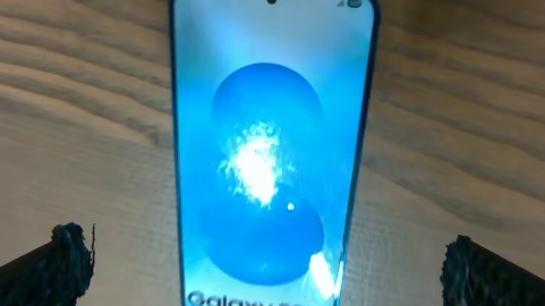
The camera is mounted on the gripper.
Using the camera on my hand, how far up or down is the phone near [272, 41] from where I point, in millimetres? 43 up
Would the phone near [272, 41] remain out ahead of the end effector after it moves 50 mm forward? Write 1 for yes and 0 for no. 1
Sideways distance, fingertips to the phone near [272, 41], in millimetres? 3 right
